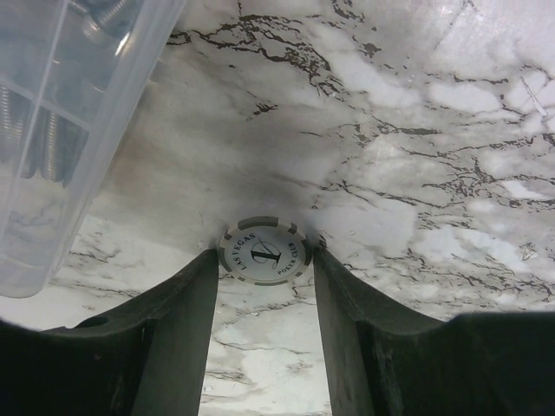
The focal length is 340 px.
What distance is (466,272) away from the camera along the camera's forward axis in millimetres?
157

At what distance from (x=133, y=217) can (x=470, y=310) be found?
17.0 centimetres

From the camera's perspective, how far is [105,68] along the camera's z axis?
0.313 feet

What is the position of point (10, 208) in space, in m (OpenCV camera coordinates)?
(-0.108, -0.001, 0.135)

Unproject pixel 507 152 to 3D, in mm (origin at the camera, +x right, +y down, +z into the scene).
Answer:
(80, -20, 118)

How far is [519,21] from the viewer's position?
9.3 cm

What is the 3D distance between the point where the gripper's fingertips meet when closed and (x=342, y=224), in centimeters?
3.6

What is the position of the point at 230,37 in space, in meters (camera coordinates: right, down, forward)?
(-0.014, -0.049, 0.096)

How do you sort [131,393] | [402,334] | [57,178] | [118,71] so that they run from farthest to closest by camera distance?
[57,178]
[118,71]
[131,393]
[402,334]

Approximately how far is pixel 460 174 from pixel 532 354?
10.5 centimetres

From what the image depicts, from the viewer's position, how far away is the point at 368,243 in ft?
0.479

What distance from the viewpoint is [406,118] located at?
11.1 centimetres

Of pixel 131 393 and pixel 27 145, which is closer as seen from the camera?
pixel 131 393

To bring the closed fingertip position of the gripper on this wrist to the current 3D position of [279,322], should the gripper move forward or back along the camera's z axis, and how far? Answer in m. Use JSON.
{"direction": "forward", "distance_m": 0.034}

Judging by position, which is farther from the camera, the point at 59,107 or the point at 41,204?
the point at 41,204

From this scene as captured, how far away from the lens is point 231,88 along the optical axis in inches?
4.16

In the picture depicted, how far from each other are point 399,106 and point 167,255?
0.366 ft

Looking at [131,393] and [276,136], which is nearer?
[131,393]

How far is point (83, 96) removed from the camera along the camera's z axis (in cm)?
10.0

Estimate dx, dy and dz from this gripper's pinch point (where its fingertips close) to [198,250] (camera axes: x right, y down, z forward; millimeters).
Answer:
(-30, -2, 0)

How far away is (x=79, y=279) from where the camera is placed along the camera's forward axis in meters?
0.163

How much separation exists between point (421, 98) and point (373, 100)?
0.049ft

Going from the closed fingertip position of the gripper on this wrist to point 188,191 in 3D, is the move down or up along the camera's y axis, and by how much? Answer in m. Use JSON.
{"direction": "up", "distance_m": 0.026}

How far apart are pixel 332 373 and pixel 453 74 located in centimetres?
9.6

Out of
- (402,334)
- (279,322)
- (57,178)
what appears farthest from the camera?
(279,322)

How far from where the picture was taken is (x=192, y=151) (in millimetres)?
119

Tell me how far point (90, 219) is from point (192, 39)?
0.086 metres
